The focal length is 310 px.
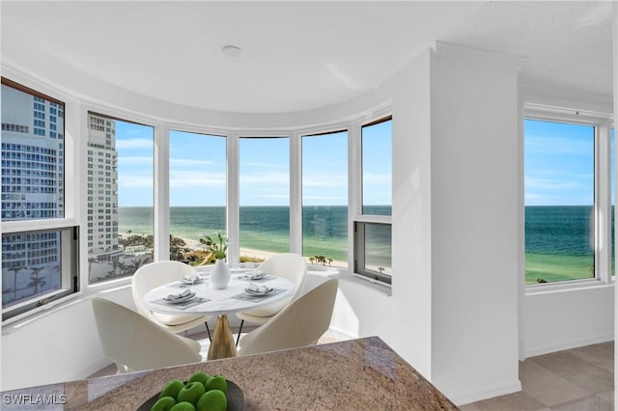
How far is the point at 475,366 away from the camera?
7.37ft

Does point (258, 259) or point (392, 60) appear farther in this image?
point (258, 259)

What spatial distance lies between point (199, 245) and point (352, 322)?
198 cm

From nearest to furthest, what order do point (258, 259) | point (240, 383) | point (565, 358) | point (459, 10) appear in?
point (240, 383) < point (459, 10) < point (565, 358) < point (258, 259)

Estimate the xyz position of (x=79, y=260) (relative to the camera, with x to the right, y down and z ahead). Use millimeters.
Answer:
(-1995, 483, 2725)

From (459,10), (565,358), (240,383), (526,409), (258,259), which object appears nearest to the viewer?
(240,383)

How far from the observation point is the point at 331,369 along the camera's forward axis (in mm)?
1025

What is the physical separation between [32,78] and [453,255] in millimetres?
3285

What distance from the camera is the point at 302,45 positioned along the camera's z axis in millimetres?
2170

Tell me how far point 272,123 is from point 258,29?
184 centimetres

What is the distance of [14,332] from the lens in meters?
1.98

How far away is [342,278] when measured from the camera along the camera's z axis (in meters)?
3.39

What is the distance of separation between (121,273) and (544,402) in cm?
374

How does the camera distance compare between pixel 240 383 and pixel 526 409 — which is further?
pixel 526 409

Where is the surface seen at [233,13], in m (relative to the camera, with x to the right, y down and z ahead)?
(-0.44, -1.11, 1.81)

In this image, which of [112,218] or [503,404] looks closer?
[503,404]

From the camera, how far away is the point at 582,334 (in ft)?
10.2

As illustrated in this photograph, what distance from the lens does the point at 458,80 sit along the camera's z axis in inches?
87.3

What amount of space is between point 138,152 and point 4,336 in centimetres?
194

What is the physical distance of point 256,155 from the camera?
156 inches

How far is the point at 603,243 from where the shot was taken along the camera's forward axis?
3.27 m

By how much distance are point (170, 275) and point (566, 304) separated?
3.86 meters

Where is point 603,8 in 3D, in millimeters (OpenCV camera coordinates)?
(1659, -1114, 1768)
